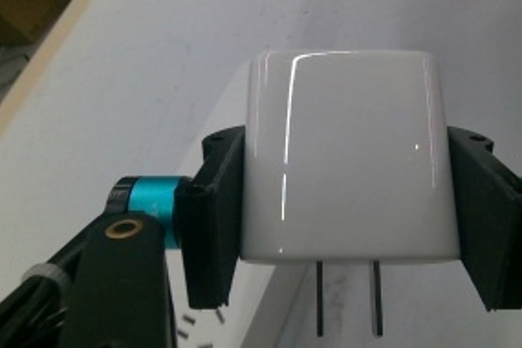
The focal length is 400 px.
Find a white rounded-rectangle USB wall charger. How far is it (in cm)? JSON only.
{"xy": [348, 191], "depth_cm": 9.1}
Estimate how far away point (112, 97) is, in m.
0.359
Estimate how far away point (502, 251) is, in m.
0.075
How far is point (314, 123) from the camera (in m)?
0.095
